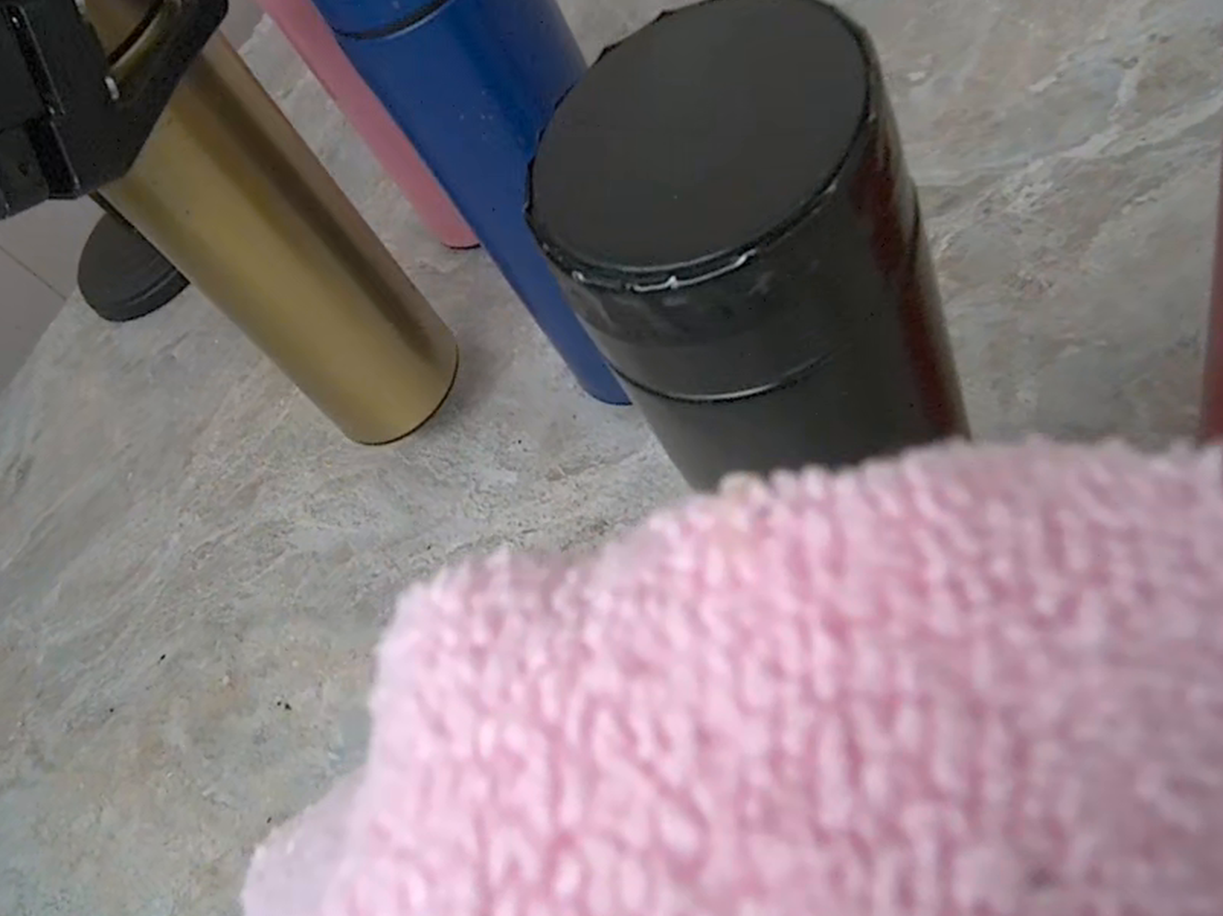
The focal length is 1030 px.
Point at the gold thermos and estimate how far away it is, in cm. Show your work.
Position in the image: (278, 237)
Endpoints: (231, 319), (347, 199)
Apparent span = √((347 − 231)² + (319 − 199)²) = 167 px
Real span ≈ 6.1 cm
Depth = focal length × real span / apparent span = 1030 × 6.1 / 167 = 37.6 cm
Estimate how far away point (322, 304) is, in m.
0.40
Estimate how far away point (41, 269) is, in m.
0.77
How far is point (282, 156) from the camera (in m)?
0.37
